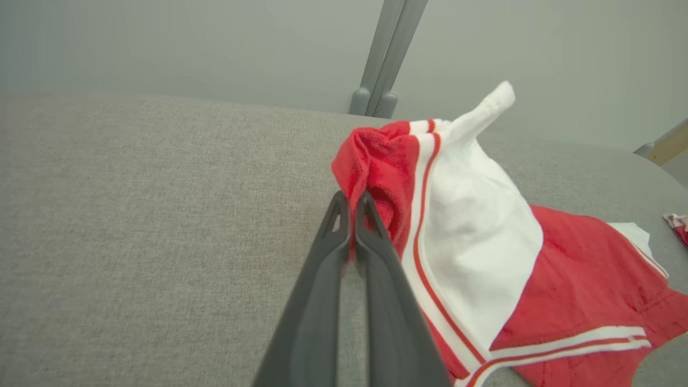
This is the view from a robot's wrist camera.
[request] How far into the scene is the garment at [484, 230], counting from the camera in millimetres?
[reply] 155mm.
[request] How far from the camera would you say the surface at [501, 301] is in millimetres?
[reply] 156mm.
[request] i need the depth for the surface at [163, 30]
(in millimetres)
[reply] 451mm.
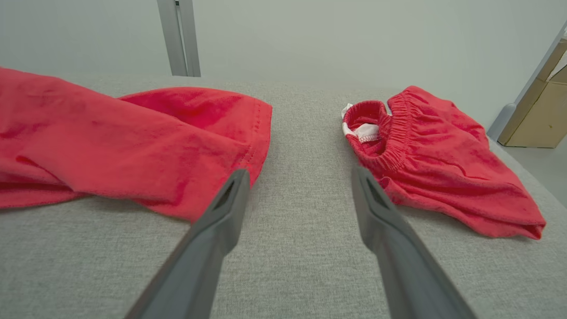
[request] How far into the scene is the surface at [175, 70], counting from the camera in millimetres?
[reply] 669mm.
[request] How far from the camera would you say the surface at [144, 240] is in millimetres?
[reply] 173mm.
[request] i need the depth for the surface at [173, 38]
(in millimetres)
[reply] 619mm.
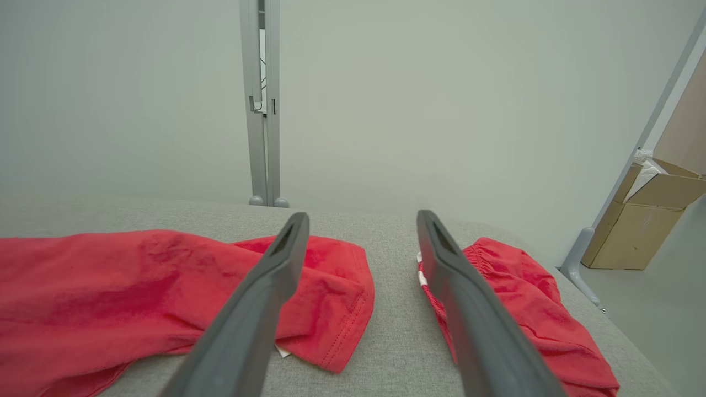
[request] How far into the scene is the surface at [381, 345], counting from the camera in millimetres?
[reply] 242mm.
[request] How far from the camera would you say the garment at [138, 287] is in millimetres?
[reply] 216mm.
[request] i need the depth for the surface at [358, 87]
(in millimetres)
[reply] 636mm.
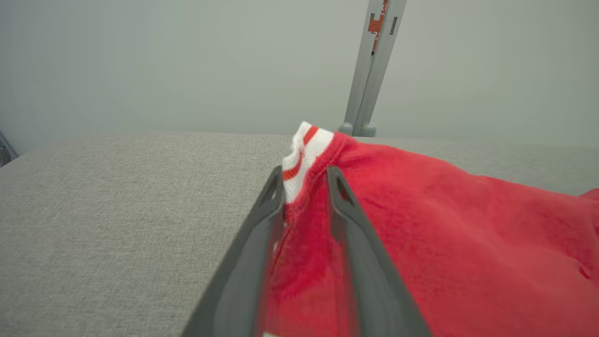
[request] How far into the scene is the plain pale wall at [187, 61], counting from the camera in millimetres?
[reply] 509mm.
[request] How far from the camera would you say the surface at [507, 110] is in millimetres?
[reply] 618mm.
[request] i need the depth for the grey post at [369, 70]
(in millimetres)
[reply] 546mm.
